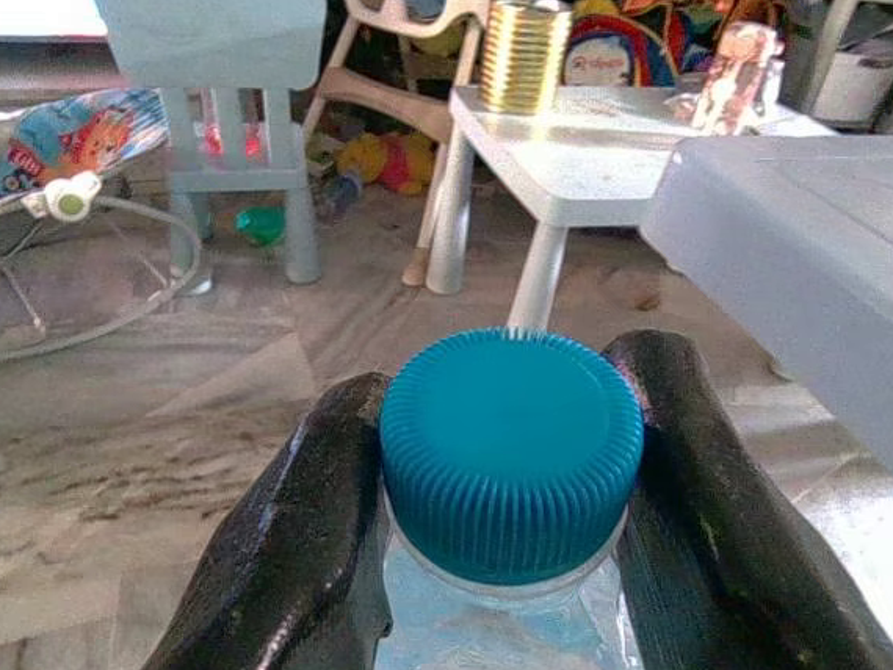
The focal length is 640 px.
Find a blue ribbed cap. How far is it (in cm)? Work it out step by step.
Position in the image: (511, 429)
Endpoints: (383, 457), (639, 457)
Size in the image = 639 - 383 = 256 px
Actual size: about 2.8 cm
Depth = focal length * actual size / size in the image = 640 * 2.8 / 256 = 7.0 cm
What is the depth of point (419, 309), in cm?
139.8
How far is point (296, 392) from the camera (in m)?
1.175
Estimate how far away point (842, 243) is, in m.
0.224
